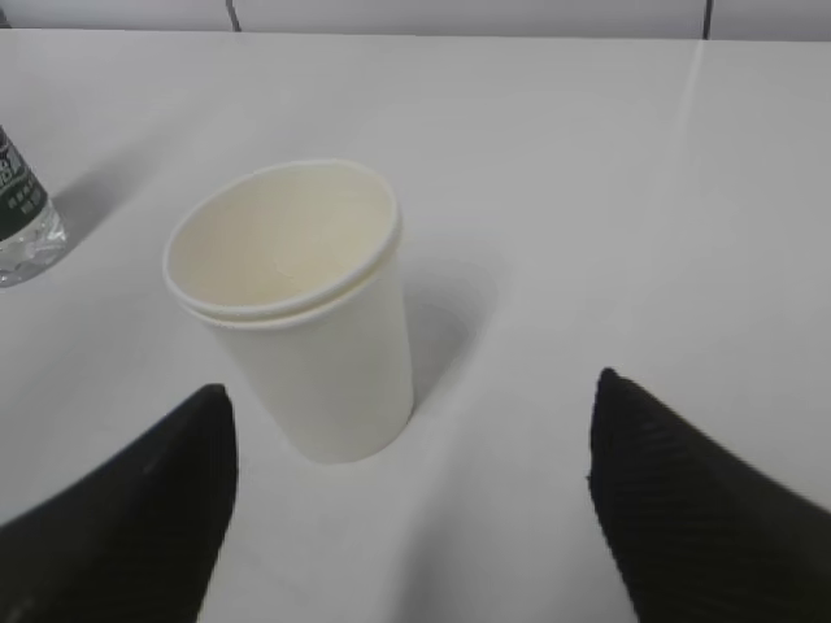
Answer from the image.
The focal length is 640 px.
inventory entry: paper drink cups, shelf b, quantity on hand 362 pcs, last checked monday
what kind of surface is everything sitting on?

it's a plain, smooth white or light grey tabletop.

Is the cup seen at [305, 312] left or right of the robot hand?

left

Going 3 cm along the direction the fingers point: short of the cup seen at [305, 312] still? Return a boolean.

True

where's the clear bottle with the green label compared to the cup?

it's to the left of the cup, at the edge of the view.

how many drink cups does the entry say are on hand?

362 pcs

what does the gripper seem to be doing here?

reaching to grab the cup

